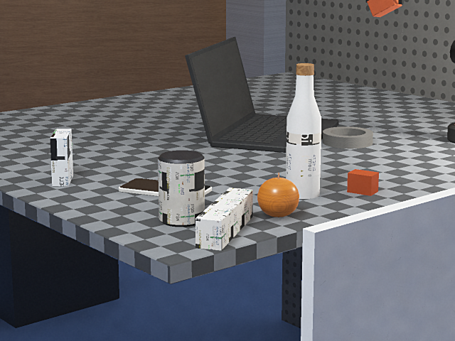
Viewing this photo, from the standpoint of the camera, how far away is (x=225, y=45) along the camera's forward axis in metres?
2.352

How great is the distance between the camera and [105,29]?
4971 mm

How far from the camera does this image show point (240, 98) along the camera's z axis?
237.7 centimetres

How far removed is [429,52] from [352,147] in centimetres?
64.5

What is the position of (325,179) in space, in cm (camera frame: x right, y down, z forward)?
(18.3, 1.7, 192.2)

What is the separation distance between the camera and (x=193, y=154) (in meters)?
1.649

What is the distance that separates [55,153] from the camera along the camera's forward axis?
6.101 feet

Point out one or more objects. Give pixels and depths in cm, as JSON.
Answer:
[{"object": "can", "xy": [180, 187], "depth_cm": 162.1}]

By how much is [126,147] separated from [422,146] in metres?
0.623

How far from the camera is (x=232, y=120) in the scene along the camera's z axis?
230.6 cm

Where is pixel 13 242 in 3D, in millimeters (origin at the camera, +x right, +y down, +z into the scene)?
(-664, 224, 3200)

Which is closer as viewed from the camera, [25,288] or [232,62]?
[232,62]

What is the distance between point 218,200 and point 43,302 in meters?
1.832

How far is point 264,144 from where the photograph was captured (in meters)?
2.144

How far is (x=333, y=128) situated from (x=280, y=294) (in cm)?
141.7

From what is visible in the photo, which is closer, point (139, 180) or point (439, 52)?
point (139, 180)

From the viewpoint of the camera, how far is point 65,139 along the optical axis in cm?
185.4

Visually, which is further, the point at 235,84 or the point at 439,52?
the point at 439,52
